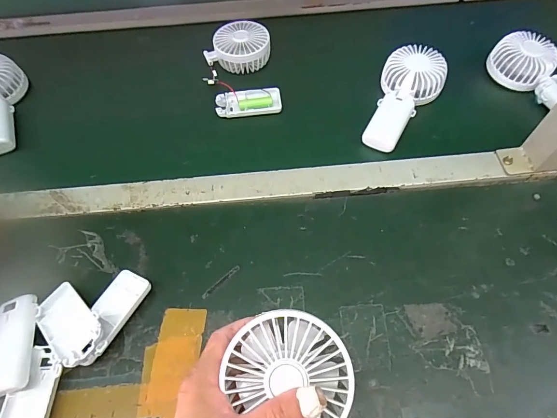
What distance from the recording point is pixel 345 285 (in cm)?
38.6

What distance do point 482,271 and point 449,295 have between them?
0.162ft

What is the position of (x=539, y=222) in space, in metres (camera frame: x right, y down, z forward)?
(0.306, 0.016, 0.414)

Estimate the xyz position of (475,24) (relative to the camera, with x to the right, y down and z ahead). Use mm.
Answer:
(335, -314, 603)

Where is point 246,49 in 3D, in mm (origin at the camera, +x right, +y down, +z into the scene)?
(-49, -247, 548)

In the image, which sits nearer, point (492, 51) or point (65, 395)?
point (65, 395)

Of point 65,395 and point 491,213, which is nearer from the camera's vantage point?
point 65,395

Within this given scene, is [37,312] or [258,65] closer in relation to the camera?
[37,312]

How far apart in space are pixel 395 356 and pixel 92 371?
296 mm

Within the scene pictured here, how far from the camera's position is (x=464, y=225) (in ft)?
1.36

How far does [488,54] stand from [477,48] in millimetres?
24

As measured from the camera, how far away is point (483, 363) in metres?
0.34

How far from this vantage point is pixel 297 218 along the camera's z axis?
43.1cm

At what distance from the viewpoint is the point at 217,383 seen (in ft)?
0.77

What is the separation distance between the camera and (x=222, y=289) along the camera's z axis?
388 millimetres

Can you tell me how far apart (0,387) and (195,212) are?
248 mm

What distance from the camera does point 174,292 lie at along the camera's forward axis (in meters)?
0.39

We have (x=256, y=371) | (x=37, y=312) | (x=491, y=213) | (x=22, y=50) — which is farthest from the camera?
(x=22, y=50)

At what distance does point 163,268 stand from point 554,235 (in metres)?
0.45

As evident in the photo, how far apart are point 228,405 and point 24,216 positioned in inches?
14.22

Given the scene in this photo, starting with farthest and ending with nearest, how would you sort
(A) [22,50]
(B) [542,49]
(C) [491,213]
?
(A) [22,50]
(B) [542,49]
(C) [491,213]

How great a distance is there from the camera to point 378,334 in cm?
35.7

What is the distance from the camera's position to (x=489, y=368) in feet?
1.10
